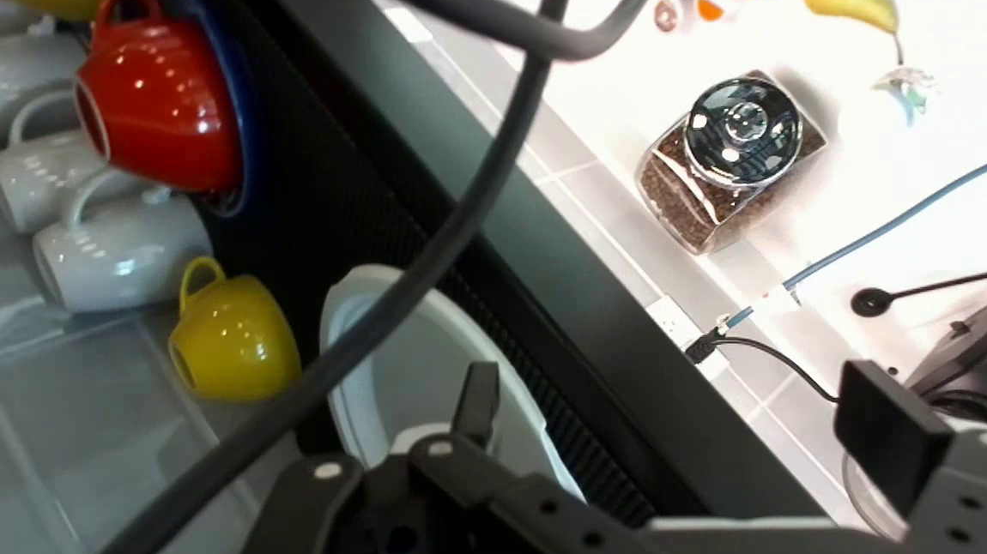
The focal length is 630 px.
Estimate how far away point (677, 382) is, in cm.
25.1
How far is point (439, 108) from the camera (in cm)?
28.9
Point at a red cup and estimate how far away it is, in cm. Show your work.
Pixel: (154, 104)
Edge pixels: (75, 93), (228, 93)
Apparent size = 228 − 75 = 153 px
Physical size ≈ 8.2 cm
Distance from the camera = focal length × physical size / apparent size = 630 × 8.2 / 153 = 33.8 cm
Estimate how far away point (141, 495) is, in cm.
46.5
